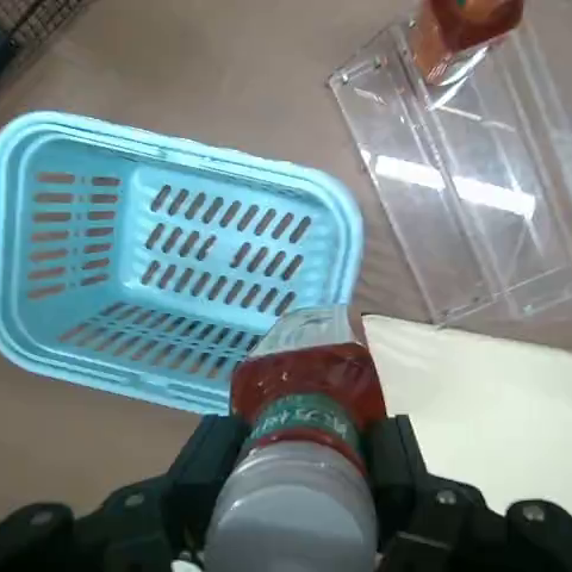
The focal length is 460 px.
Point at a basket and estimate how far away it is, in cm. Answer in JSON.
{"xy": [145, 255], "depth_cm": 57.4}
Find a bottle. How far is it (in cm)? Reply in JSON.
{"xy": [449, 26], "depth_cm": 31.2}
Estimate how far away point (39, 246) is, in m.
0.442
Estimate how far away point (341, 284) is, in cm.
38.6
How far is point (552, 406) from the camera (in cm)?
57.9
